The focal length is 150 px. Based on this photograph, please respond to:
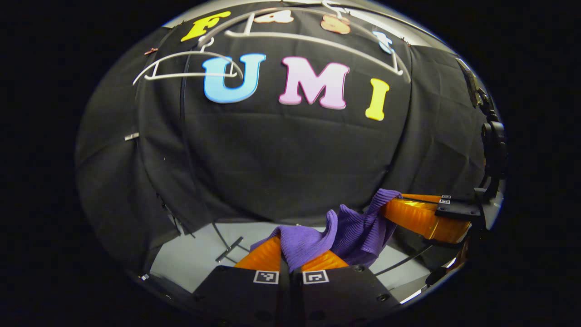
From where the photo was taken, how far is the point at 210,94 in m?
0.545

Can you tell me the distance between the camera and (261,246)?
104 millimetres

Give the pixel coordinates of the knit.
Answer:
[370, 230]

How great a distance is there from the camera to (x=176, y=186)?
75.3 cm

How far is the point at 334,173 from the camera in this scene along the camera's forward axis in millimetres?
863

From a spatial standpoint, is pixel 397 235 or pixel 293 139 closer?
pixel 293 139

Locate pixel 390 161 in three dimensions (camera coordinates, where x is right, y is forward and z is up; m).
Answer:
(0.747, 0.902, 0.043)

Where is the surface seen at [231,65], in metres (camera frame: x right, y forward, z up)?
(-0.282, 0.488, 0.546)

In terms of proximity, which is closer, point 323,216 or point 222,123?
point 222,123

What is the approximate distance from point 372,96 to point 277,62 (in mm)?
561

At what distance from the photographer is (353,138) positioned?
766 mm

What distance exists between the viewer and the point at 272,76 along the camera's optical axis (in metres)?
0.558

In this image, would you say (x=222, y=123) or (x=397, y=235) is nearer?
(x=222, y=123)

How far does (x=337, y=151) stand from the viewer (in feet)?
2.596

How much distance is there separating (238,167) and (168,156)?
1.564 feet

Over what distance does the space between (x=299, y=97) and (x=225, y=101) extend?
361 millimetres

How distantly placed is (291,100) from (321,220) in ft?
3.167

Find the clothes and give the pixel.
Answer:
(317,238)

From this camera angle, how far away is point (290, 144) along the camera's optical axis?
73.4 centimetres
